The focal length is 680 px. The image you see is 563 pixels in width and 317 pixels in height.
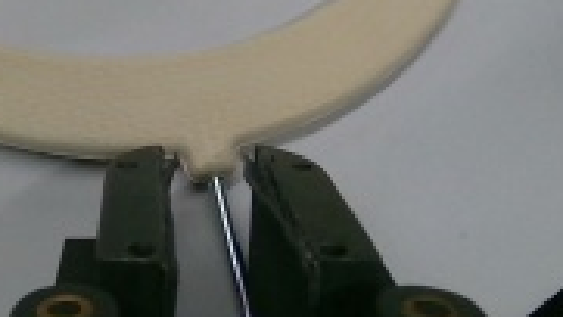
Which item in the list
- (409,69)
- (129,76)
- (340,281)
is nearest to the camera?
(340,281)

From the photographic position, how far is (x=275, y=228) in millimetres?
83

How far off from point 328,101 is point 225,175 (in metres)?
0.024

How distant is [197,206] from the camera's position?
0.332 ft

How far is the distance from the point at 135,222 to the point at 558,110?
0.302 ft

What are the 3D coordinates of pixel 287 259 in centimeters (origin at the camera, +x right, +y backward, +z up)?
(0.0, -7.9, -1.2)

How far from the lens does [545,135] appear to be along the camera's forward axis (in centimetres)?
13.6

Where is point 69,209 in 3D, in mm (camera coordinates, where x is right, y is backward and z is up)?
(-33, -103, -8)

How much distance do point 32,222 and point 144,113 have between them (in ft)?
0.089

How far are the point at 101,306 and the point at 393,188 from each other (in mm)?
71

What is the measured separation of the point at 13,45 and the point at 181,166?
46 mm

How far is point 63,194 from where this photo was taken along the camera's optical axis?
0.101m

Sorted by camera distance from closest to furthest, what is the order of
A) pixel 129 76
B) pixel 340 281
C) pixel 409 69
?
pixel 340 281, pixel 129 76, pixel 409 69

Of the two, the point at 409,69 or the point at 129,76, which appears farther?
the point at 409,69

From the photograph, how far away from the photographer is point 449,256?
121 millimetres

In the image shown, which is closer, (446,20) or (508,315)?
(508,315)

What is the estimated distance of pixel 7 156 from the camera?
0.341ft

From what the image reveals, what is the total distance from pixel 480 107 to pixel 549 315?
0.127ft

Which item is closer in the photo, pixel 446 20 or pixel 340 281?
pixel 340 281

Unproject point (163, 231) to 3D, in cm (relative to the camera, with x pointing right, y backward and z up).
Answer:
(-1.4, -7.7, -0.8)

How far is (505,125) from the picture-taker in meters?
0.135

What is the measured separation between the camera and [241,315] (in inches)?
4.06

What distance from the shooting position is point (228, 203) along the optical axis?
3.98 inches
